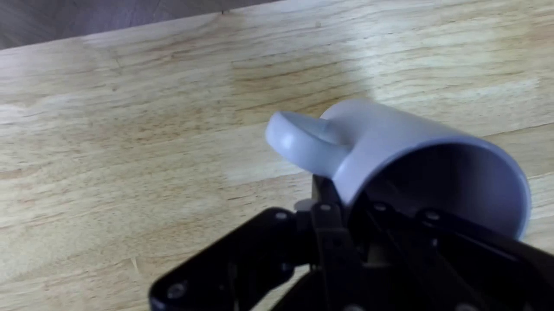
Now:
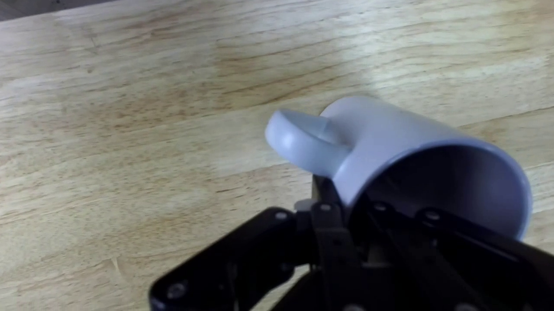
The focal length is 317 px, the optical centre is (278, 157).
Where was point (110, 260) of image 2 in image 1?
[129, 259]
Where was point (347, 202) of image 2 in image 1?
on the gripper
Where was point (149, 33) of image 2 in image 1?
[169, 55]
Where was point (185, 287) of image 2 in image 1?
on the gripper
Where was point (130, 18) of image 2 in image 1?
[152, 42]
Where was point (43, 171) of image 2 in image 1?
[70, 179]
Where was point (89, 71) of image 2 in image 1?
[114, 89]
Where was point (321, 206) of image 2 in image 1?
on the gripper
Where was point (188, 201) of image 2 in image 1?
[201, 207]
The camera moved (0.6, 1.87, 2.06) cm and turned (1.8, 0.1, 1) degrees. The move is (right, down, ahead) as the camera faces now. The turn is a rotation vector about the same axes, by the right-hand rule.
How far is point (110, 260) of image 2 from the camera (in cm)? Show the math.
In image 1: (129, 259)
Lens distortion: small
Corrected for the turn = (129, 259) rotated by (-1.8, -0.1, -1) degrees = (129, 273)
Disparity in x = 129 - 110 = 19 px
Pixels from centre = 129 - 278 = -149 px
Depth = (focal length * move right - pixels from centre * move ahead) / disparity = (317 * 0.6 - (-149) * 2.06) / 19 = (190.2 - (-306.94)) / 19 = 497.14 / 19 = 26.2 cm
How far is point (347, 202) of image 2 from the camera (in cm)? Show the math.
In image 1: it moves with the camera, so can't triangulate
Depth by eye ~ 13.8 cm
